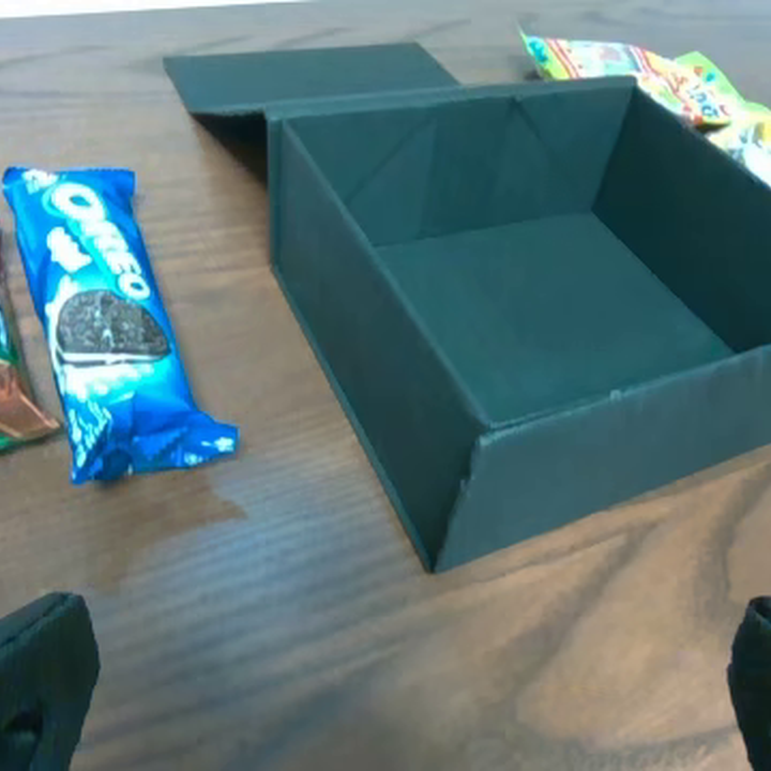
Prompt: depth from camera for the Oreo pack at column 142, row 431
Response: 23.7cm

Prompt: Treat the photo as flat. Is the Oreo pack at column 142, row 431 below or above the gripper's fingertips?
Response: above

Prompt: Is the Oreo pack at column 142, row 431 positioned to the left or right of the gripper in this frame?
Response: left

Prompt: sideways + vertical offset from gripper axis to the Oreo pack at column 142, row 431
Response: left: 9.0cm and down: 4.6cm

